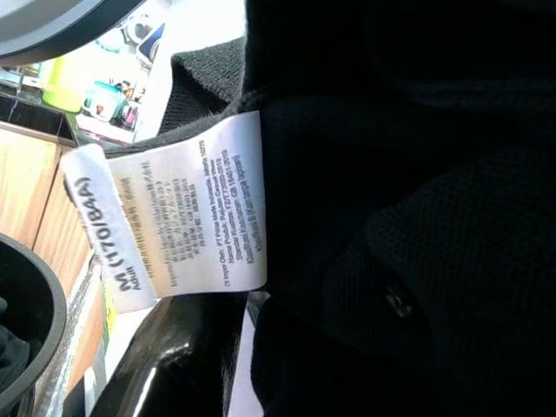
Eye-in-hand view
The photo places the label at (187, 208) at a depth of 6.2 cm.
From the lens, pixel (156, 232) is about 6.4 cm away.
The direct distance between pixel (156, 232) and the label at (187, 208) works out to 0.7 cm.
